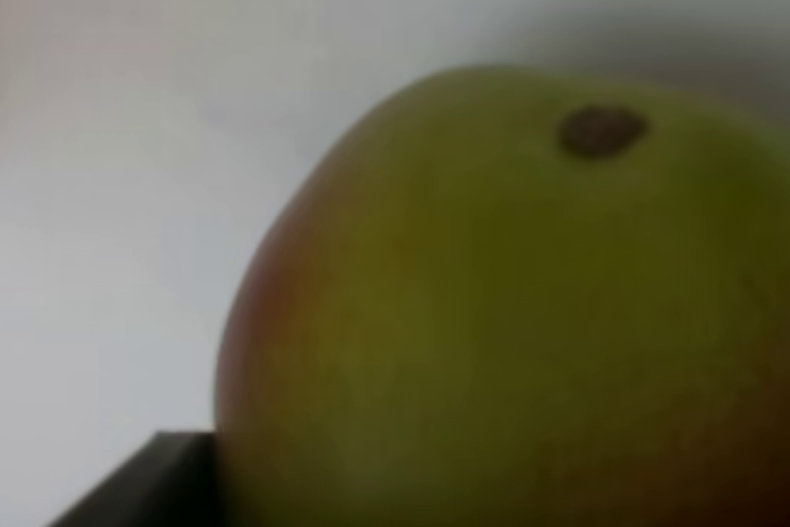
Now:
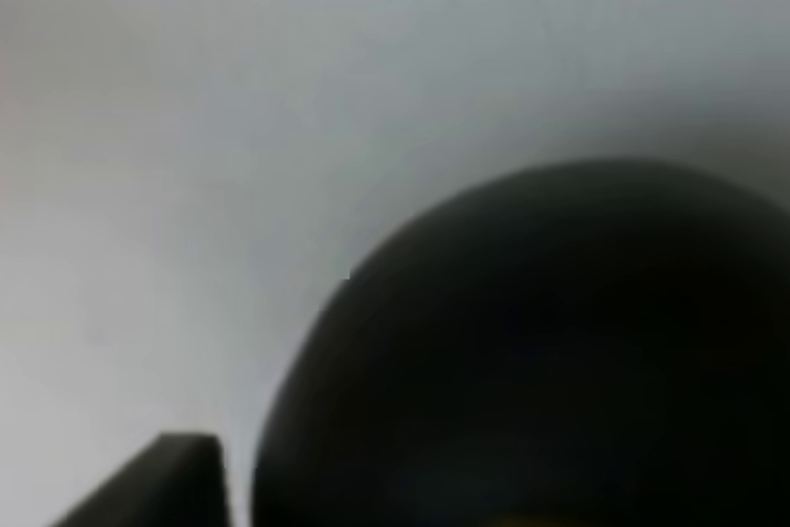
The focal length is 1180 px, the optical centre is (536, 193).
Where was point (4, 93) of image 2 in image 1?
out of view
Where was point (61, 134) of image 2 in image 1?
out of view
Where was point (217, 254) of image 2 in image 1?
out of view
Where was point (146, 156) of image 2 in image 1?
out of view
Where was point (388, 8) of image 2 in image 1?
out of view
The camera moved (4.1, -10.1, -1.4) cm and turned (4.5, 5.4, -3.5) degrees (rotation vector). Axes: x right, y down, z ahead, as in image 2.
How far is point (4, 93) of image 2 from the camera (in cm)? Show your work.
Same point in image 1: out of view, so can't triangulate
Depth ≈ 14.6 cm
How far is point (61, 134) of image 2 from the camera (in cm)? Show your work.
Same point in image 1: out of view, so can't triangulate
Depth ≈ 14.7 cm
